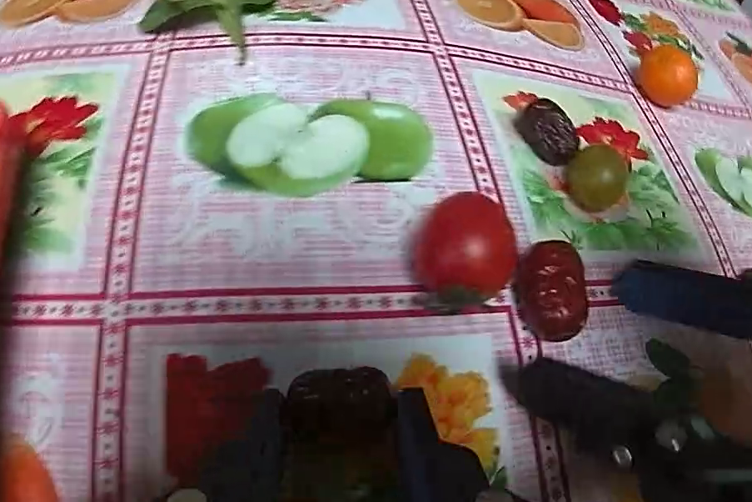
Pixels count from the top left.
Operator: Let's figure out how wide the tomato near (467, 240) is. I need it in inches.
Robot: 1.1 inches
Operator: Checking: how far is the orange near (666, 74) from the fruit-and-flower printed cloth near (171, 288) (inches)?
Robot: 10.1 inches
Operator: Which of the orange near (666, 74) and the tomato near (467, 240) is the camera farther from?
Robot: the orange
